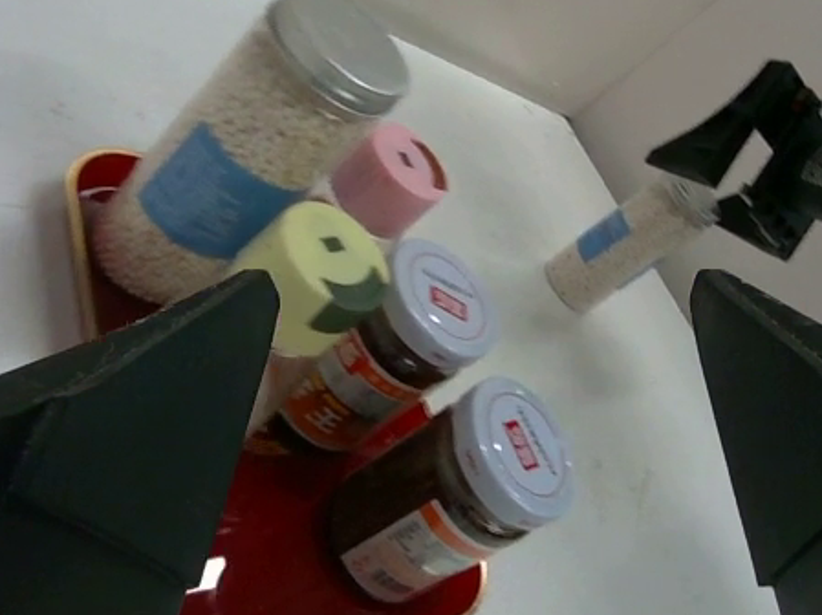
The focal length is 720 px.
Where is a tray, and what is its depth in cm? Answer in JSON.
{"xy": [273, 581], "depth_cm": 27.9}
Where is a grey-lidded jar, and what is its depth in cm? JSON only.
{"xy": [315, 75], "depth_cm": 24.9}
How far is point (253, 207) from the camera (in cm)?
28.1
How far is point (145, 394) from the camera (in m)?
0.10
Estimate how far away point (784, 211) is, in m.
0.51
